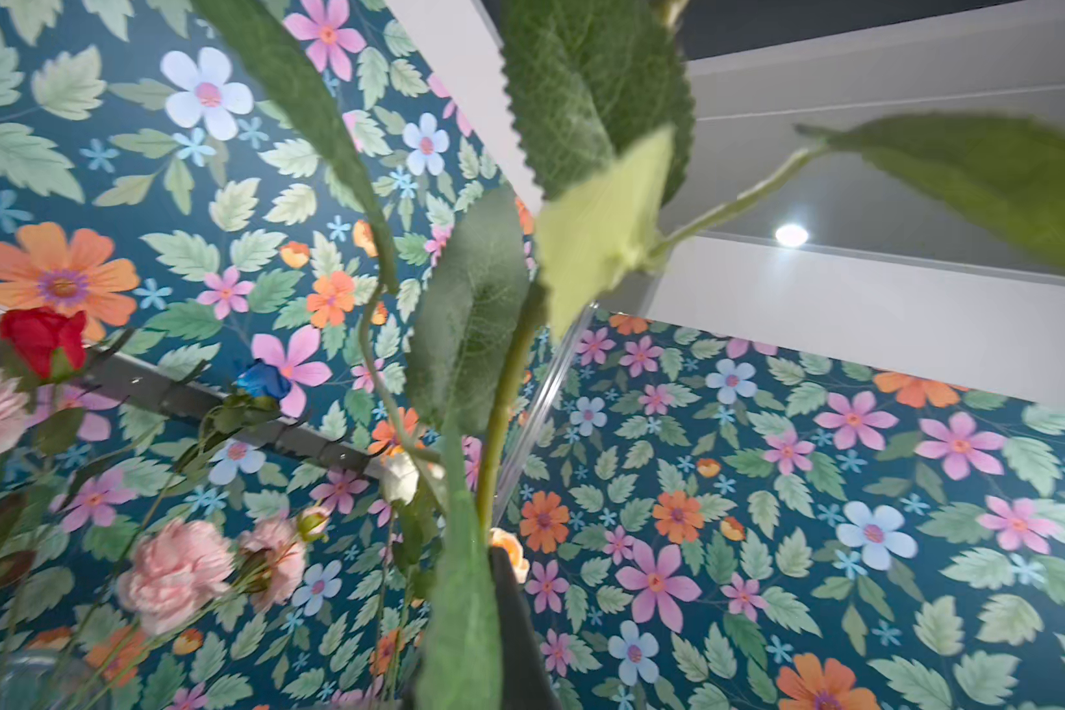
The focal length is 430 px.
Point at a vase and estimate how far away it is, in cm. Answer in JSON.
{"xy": [30, 665], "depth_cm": 33.2}
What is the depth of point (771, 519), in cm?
73.5
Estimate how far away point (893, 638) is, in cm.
60.5
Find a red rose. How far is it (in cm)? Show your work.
Pixel: (38, 332)
Endpoints: (42, 307), (42, 379)
Apparent size = 379 - 307 = 72 px
Actual size ~ 5.5 cm
Distance from the camera = focal length * actual size / apparent size = 430 * 5.5 / 72 = 32.8 cm
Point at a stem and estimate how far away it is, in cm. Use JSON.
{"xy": [515, 370], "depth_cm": 10.0}
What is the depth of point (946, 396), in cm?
68.1
